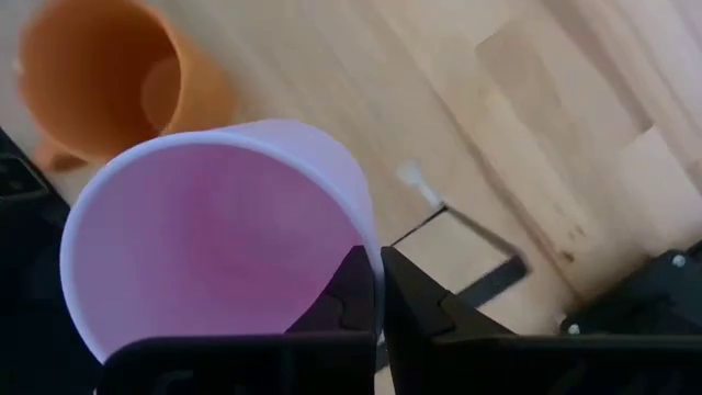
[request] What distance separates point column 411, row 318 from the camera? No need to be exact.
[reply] 7cm.
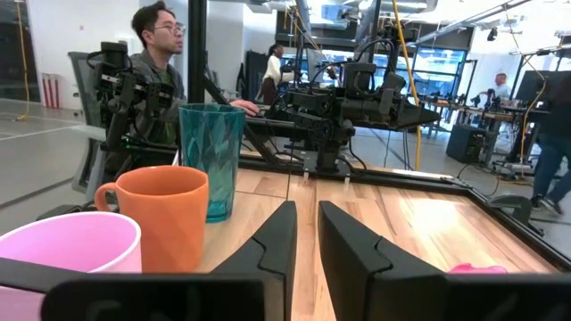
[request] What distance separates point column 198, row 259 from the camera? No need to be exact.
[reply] 31cm.
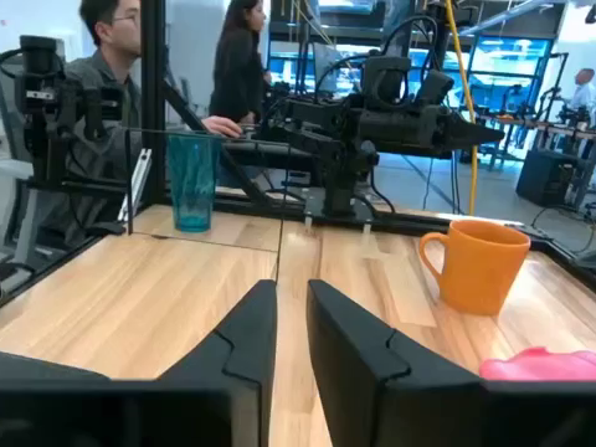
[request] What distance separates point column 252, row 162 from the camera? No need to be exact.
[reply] 116cm.
